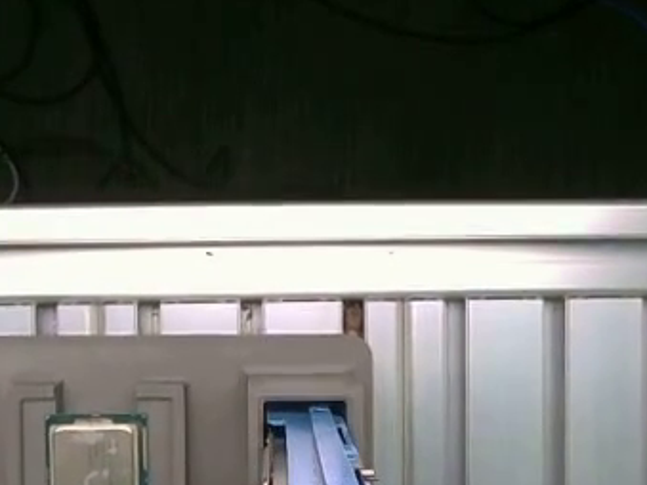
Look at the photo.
Between the point at x=542, y=333 and the point at x=237, y=151, which is further from where the shot was taken?
a. the point at x=542, y=333
b. the point at x=237, y=151
b
Between the point at x=42, y=2 and the processor chip at x=98, y=466, which is further from where the shot was taken?
a. the processor chip at x=98, y=466
b. the point at x=42, y=2
b
Between the point at x=348, y=180 and the point at x=506, y=401, which is further from where the shot was taken?
a. the point at x=506, y=401
b. the point at x=348, y=180
b
Between the point at x=14, y=46 and the grey tray at x=186, y=371, which is further from where the shot was taken?
a. the grey tray at x=186, y=371
b. the point at x=14, y=46
b
